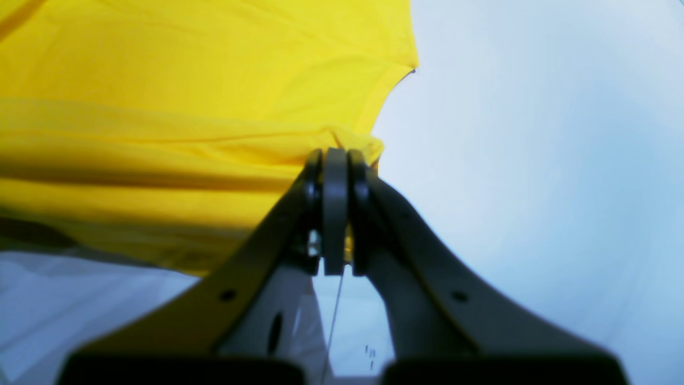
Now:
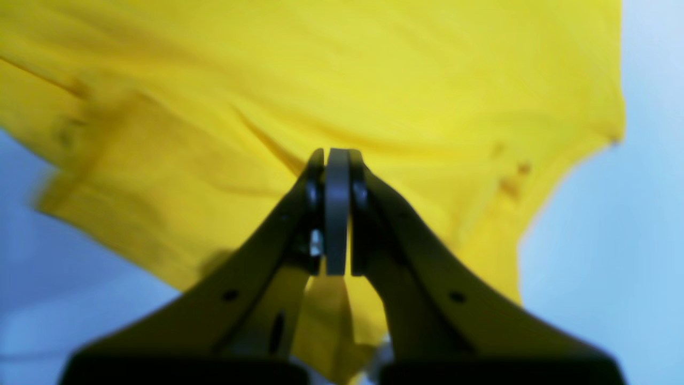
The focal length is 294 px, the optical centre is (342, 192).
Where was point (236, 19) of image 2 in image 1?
[127, 34]
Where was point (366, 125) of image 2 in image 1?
[243, 88]
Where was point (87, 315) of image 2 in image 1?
[60, 267]
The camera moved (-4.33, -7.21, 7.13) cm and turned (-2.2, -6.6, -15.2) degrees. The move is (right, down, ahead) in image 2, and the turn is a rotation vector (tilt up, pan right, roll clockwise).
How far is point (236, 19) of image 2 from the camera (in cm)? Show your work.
In image 1: (127, 34)
Lens distortion: small
Corrected for the turn = (127, 34) rotated by (2.2, 6.6, 15.2) degrees = (217, -15)
Shift in y = -15 − 19 = -34 px
Pixels from centre = -15 − 192 = -207 px
Depth = (focal length × move down − pixels from centre × move ahead) / shift = (294 × (-7.21) − (-207) × 7.13) / (-34) = (-2119.74 − (-1475.91)) / (-34) = -643.83 / (-34) = 18.9 cm
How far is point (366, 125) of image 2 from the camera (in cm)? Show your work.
In image 1: (243, 88)
Lens distortion: small
Corrected for the turn = (243, 88) rotated by (2.2, 6.6, 15.2) degrees = (309, 60)
Shift in y = 60 − 125 = -65 px
Pixels from centre = 60 − 192 = -132 px
Depth = (focal length × move down − pixels from centre × move ahead) / shift = (294 × (-7.21) − (-132) × 7.13) / (-65) = (-2119.74 − (-941.16)) / (-65) = -1178.58 / (-65) = 18.1 cm
